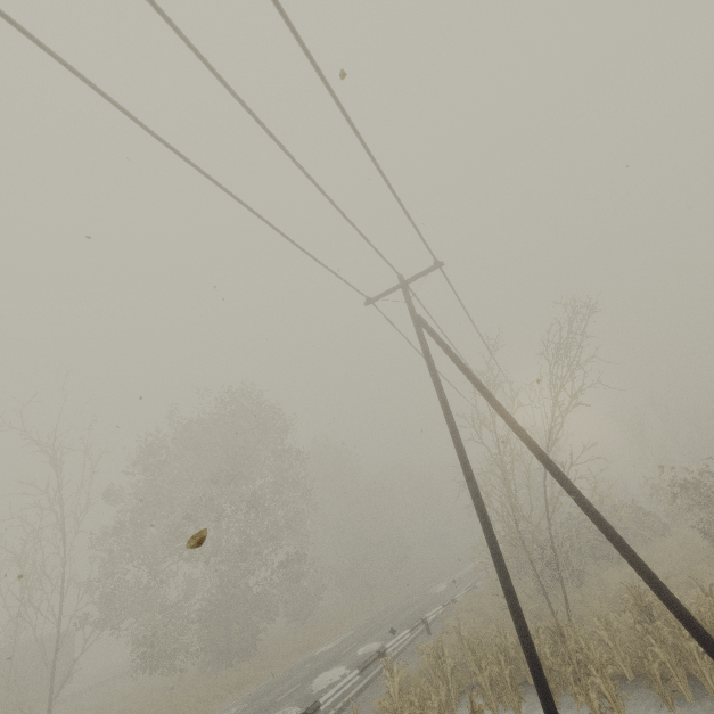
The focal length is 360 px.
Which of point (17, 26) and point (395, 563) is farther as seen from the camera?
point (395, 563)

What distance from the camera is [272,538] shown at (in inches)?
974

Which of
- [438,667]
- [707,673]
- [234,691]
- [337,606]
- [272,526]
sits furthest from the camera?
[337,606]

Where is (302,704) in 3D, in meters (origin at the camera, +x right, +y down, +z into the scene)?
(-2.07, 13.13, 13.72)

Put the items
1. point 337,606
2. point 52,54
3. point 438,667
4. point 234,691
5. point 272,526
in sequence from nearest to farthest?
point 52,54
point 438,667
point 234,691
point 272,526
point 337,606

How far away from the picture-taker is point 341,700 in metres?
13.2

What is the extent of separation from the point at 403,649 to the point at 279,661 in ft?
35.6

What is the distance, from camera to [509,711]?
1010 centimetres

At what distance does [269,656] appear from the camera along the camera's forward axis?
73.7 feet

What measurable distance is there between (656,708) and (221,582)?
2545cm

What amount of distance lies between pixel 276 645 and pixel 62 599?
15.7 metres

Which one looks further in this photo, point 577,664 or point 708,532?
point 708,532

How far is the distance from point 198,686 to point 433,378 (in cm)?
2592

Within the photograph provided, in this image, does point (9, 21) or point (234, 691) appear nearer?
point (9, 21)

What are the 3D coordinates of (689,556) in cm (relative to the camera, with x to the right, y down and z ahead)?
(1552, 929, 1711)

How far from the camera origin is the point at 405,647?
57.4 feet

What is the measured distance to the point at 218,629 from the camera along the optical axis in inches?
974

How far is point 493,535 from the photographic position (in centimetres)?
890

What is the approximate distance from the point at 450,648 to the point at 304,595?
2339 centimetres

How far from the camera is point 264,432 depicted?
2870 cm
